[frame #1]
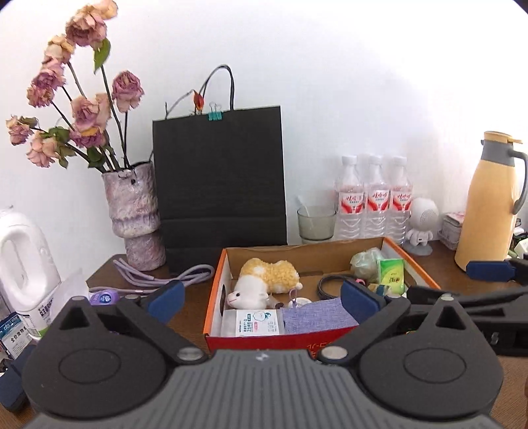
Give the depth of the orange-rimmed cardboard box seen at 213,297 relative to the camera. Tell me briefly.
It's roughly 0.324 m from the lens.
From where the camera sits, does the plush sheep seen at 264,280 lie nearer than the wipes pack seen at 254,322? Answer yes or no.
no
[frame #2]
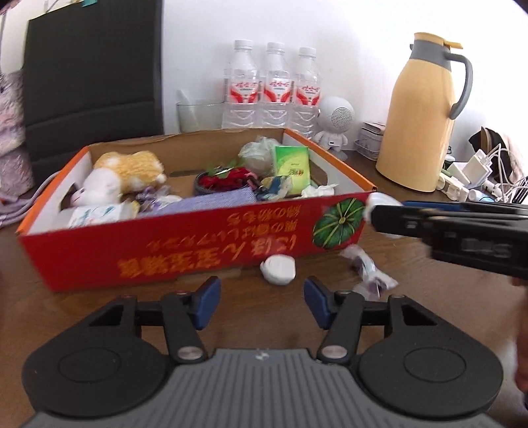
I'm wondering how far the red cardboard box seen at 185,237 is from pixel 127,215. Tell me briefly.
I get 0.084 m.
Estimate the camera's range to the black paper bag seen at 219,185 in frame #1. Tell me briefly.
Estimated at 0.444 m.
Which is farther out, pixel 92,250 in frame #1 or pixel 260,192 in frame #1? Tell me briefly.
Farther: pixel 92,250 in frame #1
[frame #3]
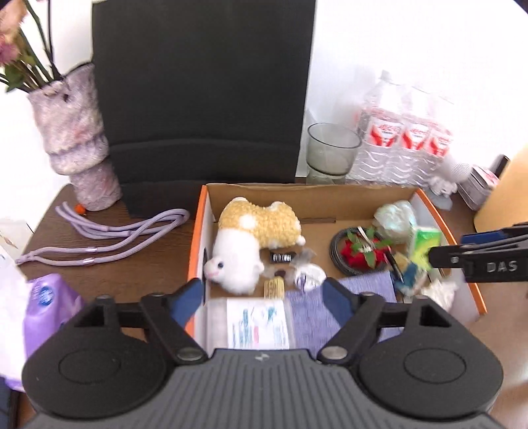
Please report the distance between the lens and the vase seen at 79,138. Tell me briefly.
It's 0.256 m away.
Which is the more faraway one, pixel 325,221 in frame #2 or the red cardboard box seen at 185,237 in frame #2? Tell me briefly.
Pixel 325,221 in frame #2 is further.
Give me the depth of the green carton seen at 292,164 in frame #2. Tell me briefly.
Estimated at 0.317 m.
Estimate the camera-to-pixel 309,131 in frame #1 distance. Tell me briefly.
The camera is 0.503 m from pixel 309,131 in frame #1.
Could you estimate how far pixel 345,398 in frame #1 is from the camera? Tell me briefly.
I'd estimate 0.042 m.
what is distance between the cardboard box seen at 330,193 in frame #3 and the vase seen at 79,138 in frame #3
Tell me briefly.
I get 0.361 m.
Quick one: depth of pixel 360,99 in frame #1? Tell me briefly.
It's about 0.470 m away.
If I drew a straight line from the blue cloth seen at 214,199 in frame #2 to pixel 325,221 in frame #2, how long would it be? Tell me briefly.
Estimated: 0.126 m.
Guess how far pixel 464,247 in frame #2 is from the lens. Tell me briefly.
Approximately 0.077 m.
